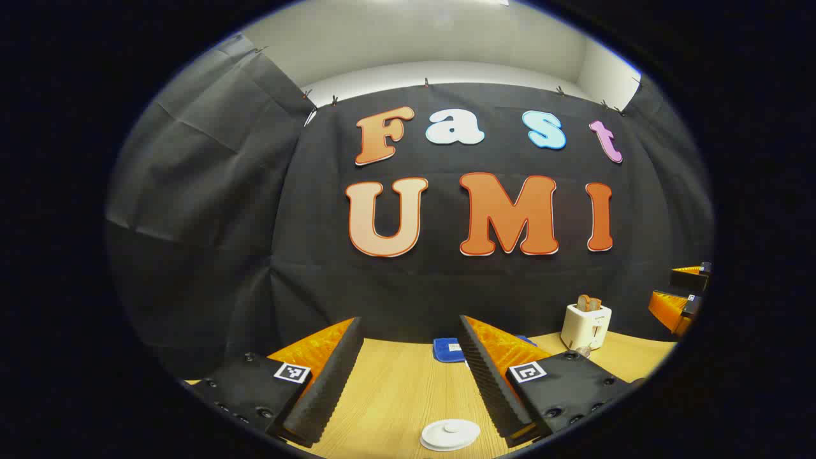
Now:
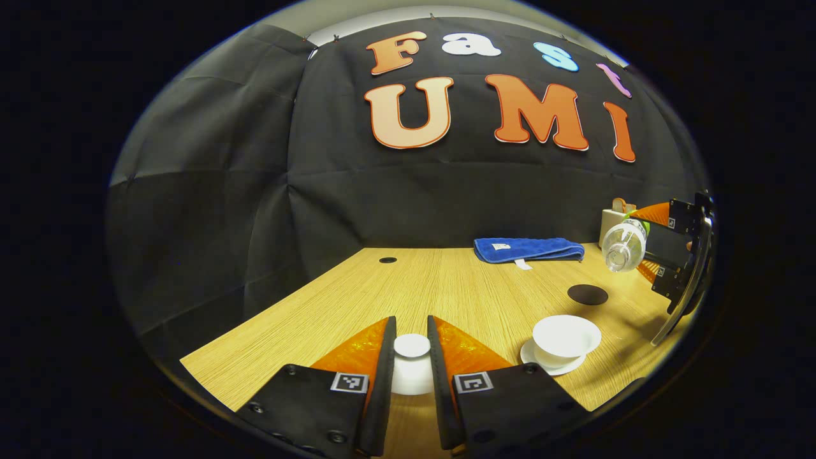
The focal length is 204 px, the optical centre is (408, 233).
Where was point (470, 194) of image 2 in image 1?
[431, 300]
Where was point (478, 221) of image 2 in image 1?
[440, 322]
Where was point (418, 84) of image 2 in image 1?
[395, 185]
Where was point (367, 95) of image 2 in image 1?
[348, 191]
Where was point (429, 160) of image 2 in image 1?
[397, 270]
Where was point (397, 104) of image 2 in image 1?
[373, 206]
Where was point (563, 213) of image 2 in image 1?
[524, 315]
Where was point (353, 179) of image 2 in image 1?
[328, 273]
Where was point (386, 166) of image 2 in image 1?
[359, 268]
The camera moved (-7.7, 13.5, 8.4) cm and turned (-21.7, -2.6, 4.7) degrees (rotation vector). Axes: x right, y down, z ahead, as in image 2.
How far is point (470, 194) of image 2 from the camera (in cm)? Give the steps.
In image 1: (431, 300)
Lens distortion: too large to triangulate
Depth ≈ 63.5 cm
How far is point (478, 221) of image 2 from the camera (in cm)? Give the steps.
In image 1: (440, 322)
Lens distortion: too large to triangulate
Depth ≈ 65.8 cm
